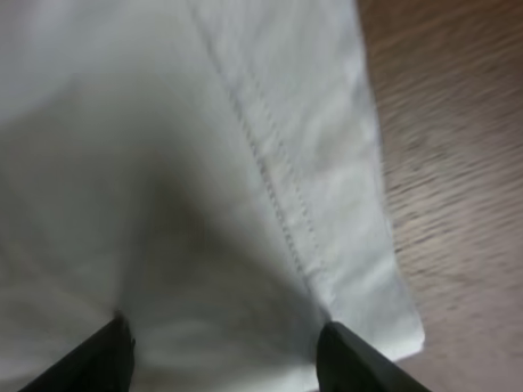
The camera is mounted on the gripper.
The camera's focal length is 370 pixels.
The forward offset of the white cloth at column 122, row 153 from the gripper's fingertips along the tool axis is 1.4cm.
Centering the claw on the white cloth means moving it 2.4cm to the left and 4.5cm up.
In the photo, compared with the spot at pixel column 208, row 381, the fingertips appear higher.
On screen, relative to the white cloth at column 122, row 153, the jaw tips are lower.
